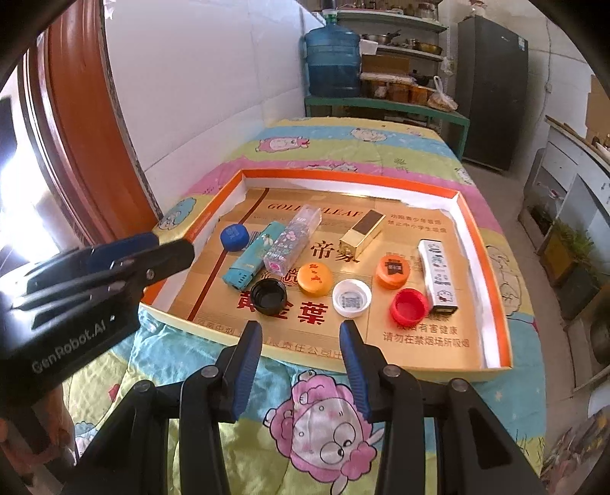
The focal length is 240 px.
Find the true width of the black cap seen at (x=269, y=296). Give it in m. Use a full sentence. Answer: The real-world width of the black cap seen at (x=269, y=296) is close to 0.031 metres.
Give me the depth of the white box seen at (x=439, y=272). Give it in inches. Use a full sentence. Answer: The z-distance from the camera to the white box seen at (x=439, y=272) is 7.2 inches.
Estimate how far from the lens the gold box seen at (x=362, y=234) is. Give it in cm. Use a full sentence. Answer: The gold box seen at (x=362, y=234) has a depth from the camera of 20.8 centimetres.
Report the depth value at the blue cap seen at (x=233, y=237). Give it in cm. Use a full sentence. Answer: In this image, the depth of the blue cap seen at (x=233, y=237) is roughly 22.7 centimetres.
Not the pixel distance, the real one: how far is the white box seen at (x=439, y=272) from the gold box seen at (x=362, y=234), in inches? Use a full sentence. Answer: The estimated distance from the gold box seen at (x=362, y=234) to the white box seen at (x=439, y=272) is 3.1 inches.
